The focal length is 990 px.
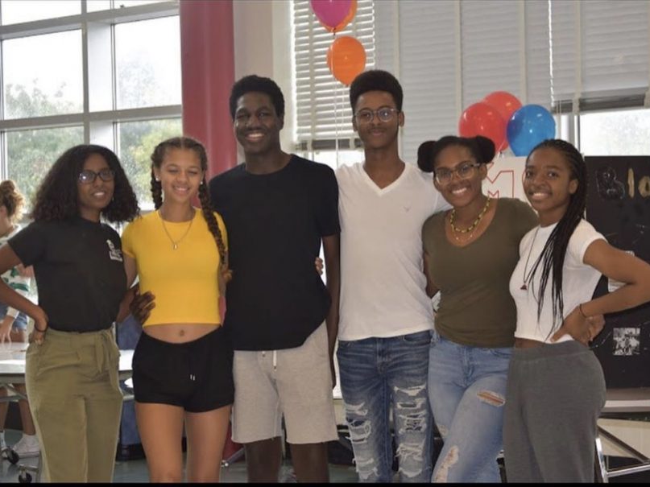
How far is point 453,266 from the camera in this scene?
301 centimetres

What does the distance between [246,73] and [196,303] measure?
3.45m

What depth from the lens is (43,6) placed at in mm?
7774

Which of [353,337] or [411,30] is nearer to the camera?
[353,337]

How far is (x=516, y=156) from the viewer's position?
4858 millimetres

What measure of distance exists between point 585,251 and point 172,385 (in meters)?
1.28

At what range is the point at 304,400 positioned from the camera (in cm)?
316

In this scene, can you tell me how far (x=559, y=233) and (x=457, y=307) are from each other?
0.39m

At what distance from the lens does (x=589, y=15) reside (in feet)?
17.6

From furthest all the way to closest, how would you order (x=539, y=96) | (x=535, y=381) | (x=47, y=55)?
(x=47, y=55), (x=539, y=96), (x=535, y=381)

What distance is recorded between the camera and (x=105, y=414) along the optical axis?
10.2ft

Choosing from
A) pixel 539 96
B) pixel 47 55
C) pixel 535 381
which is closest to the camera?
pixel 535 381

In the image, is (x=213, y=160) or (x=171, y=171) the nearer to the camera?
(x=171, y=171)

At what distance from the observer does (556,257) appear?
2.82 meters

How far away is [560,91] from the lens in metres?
5.46

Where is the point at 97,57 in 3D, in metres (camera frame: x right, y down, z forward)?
(-1.73, -1.41, 7.44)

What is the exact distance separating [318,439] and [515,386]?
0.70m

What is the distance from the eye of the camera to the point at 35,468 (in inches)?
208

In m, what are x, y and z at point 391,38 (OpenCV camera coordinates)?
(0.40, -1.24, 5.95)

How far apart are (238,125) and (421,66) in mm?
2876

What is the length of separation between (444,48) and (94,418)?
3512 millimetres

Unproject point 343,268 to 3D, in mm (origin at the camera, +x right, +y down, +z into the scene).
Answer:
(60, 82, 3220)

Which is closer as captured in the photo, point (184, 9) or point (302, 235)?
point (302, 235)
